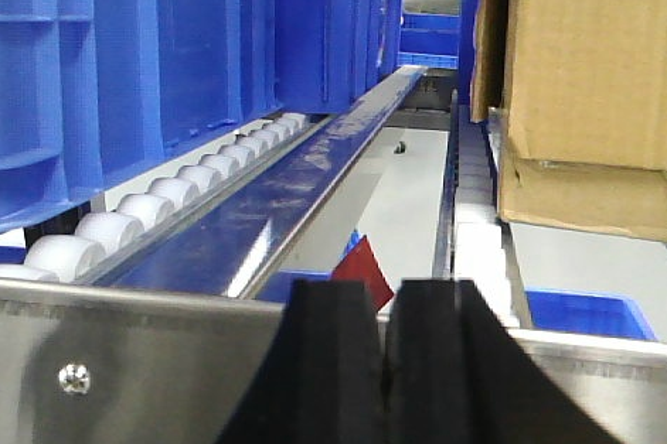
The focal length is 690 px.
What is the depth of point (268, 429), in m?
0.078
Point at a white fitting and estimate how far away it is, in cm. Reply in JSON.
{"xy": [63, 255], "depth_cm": 27.9}
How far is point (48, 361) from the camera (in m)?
0.179
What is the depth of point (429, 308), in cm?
10.5
